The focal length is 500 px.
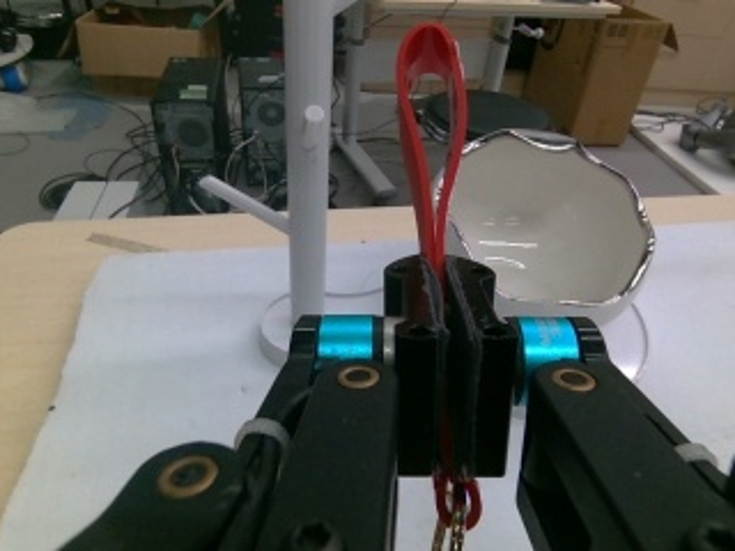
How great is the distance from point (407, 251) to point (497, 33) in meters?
1.860

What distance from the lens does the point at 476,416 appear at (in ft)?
0.262

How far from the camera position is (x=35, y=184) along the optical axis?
5.590 feet

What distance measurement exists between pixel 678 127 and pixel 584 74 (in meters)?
0.722

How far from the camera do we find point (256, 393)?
0.917 feet

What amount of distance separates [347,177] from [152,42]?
3.655 feet

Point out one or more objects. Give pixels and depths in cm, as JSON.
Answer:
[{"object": "red strap", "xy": [435, 138], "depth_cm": 116.1}, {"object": "white stand", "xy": [311, 173], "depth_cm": 23.5}]

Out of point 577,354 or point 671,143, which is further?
point 671,143

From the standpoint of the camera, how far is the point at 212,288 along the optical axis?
1.128 ft

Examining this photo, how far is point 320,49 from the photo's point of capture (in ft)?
0.667

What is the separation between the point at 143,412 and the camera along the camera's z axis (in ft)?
0.871

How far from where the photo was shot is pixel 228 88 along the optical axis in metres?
1.679

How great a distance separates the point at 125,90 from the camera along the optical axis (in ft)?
7.571

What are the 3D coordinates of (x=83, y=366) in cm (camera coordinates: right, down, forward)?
(-16.0, 5.1, 28.6)

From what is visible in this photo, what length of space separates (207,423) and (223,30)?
255.4cm

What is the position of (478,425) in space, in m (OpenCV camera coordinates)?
(0.018, 0.024, 0.080)

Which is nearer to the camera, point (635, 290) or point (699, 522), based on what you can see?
point (699, 522)

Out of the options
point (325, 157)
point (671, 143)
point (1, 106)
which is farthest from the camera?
point (671, 143)
